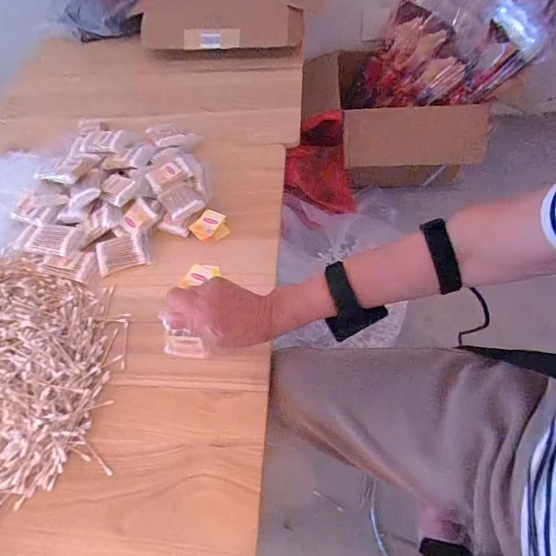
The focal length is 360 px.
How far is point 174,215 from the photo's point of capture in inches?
23.86

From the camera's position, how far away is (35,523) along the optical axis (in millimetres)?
412

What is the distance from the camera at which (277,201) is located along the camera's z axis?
63.0cm

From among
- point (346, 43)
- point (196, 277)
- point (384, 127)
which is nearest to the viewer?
point (196, 277)

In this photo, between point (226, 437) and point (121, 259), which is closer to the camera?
point (226, 437)

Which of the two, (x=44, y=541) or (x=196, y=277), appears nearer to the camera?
(x=44, y=541)

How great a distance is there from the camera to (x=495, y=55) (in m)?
0.933

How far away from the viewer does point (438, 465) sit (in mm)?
394

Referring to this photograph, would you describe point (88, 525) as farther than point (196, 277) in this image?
No

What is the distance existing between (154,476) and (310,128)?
0.968 metres

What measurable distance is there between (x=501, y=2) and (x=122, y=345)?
1164mm

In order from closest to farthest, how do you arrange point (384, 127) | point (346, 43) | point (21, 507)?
point (21, 507) < point (384, 127) < point (346, 43)

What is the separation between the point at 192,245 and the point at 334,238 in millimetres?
567

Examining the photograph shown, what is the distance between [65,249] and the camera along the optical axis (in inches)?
23.23

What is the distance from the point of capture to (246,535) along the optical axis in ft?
1.264

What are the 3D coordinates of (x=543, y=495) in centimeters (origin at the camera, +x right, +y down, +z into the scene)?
(21.8, 17.8, 29.8)

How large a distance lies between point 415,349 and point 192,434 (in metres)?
0.303

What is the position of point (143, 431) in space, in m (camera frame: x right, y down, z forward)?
(-0.168, 0.192, 0.455)

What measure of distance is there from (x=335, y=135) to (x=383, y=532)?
103.1cm

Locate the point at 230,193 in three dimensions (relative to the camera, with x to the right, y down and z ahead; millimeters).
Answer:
(-85, -151, 652)

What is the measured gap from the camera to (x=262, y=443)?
0.433 m

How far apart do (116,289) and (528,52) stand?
43.90 inches

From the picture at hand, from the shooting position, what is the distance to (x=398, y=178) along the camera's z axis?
4.088 ft
